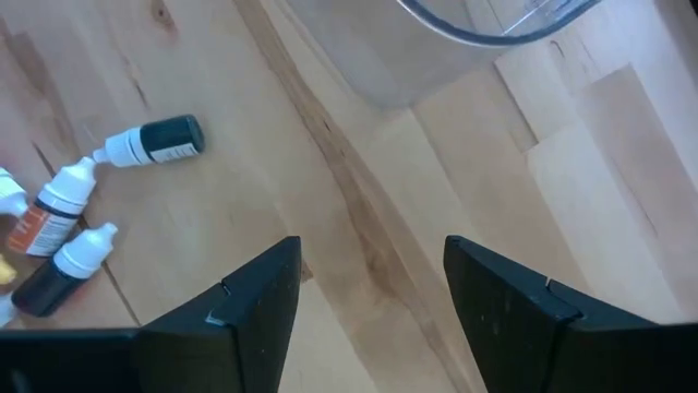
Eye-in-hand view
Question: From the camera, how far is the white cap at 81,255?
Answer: 16.0 centimetres.

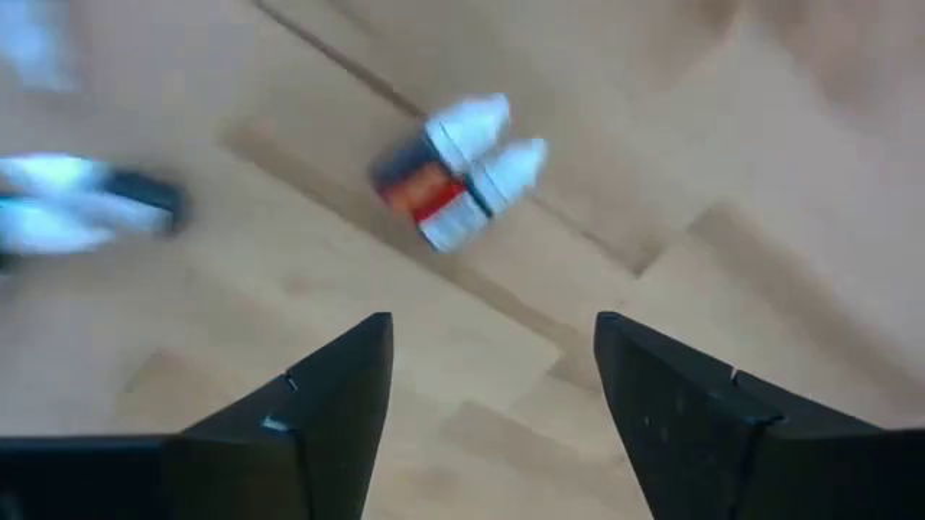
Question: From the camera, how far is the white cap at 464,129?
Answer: 15.4 centimetres.

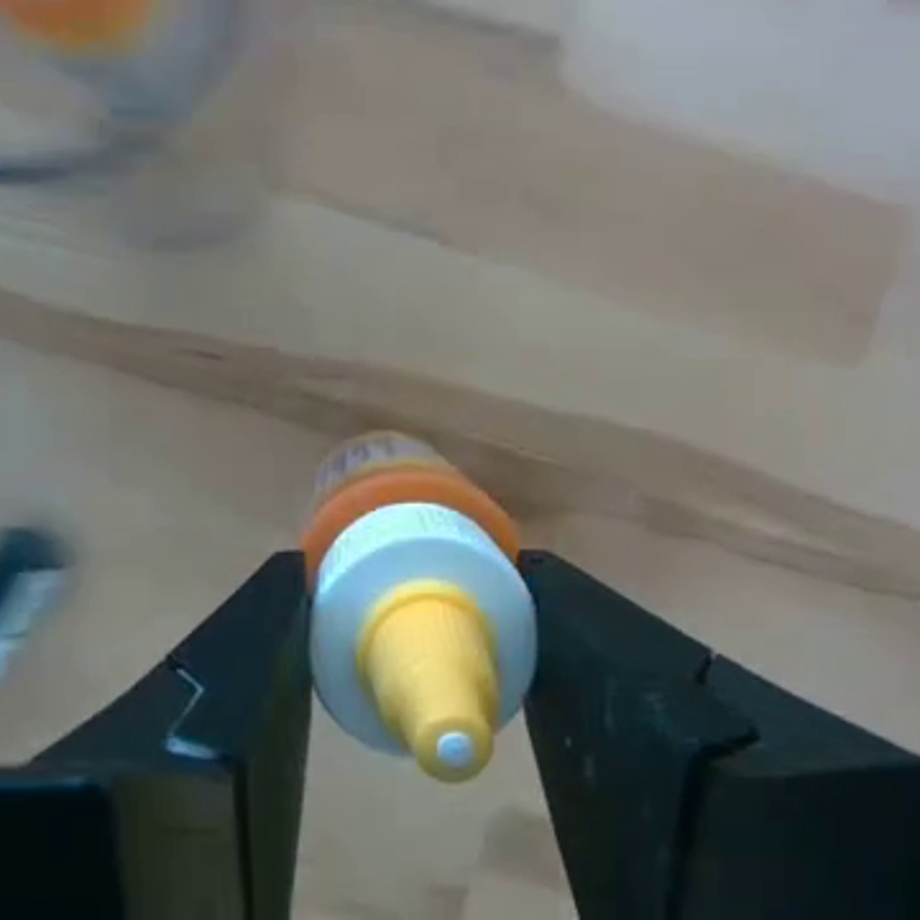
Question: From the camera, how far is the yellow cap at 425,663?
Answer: 8.3 centimetres.

